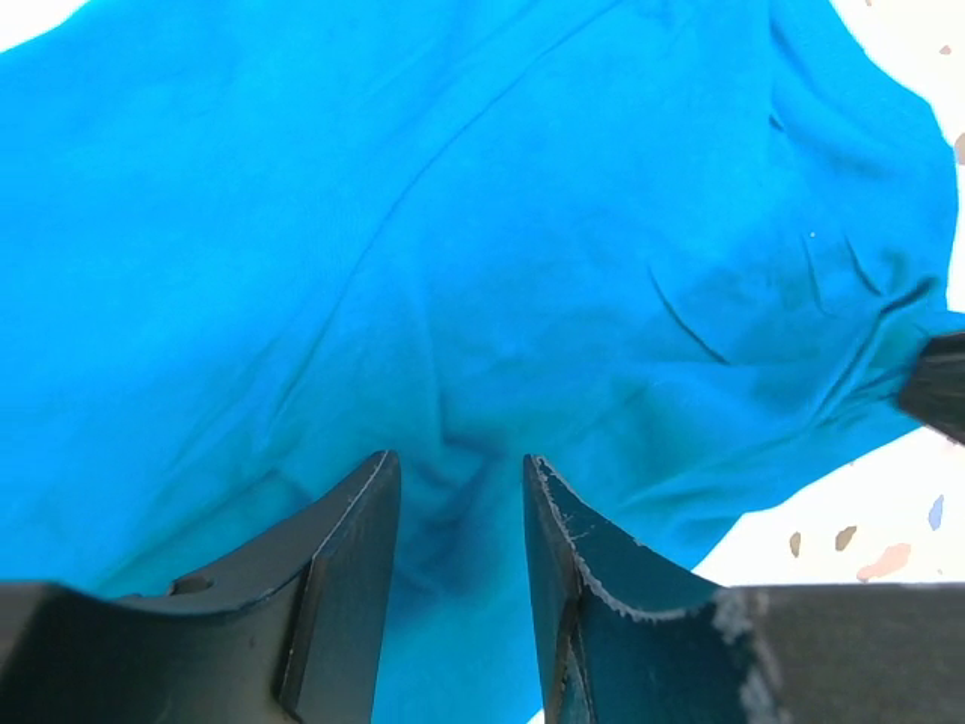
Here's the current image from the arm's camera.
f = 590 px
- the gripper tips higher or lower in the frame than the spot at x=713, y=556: higher
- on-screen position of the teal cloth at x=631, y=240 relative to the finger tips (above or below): above
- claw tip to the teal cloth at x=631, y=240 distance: 89 millimeters
